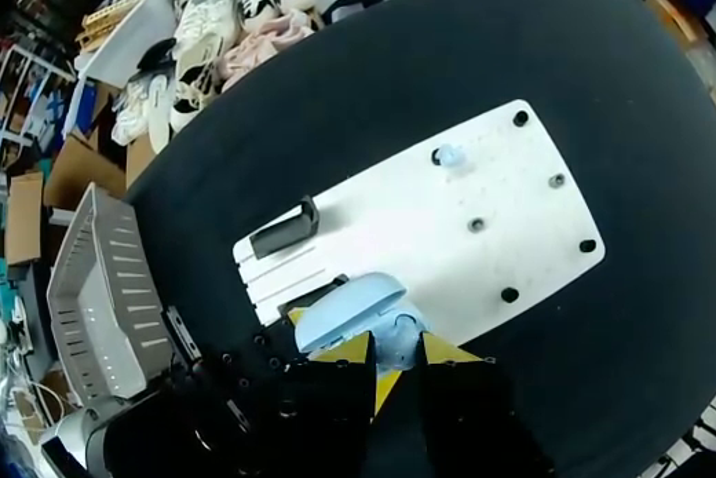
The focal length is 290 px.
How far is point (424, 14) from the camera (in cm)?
25.4
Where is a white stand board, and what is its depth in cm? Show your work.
Position in the image: (398, 219)
Edge pixels: (374, 167), (464, 342)
Size in the image = sqrt((464 - 374)^2 + (342 - 167)^2) = 197 px
Real size: about 15.8 cm
Depth = focal length * real size / size in the image = 290 * 15.8 / 197 = 23.3 cm
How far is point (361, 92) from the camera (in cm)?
24.9
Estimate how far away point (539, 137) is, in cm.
22.1
